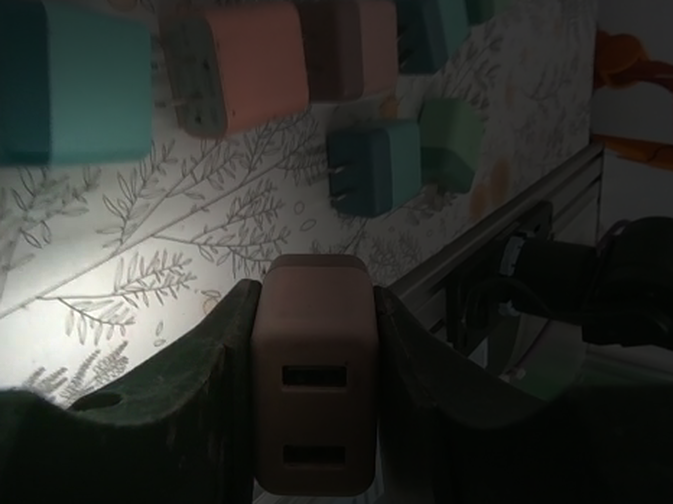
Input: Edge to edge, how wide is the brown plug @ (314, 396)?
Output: 2.5 cm
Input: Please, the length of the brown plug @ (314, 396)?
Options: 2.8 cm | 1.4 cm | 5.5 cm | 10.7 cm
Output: 5.5 cm
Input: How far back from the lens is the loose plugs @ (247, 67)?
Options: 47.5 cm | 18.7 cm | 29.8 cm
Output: 18.7 cm
